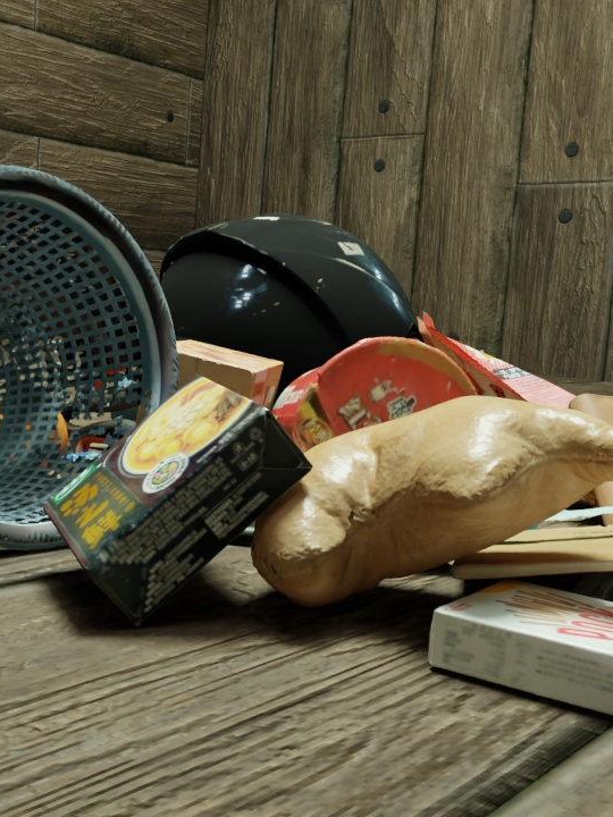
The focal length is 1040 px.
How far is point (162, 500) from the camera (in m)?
0.510
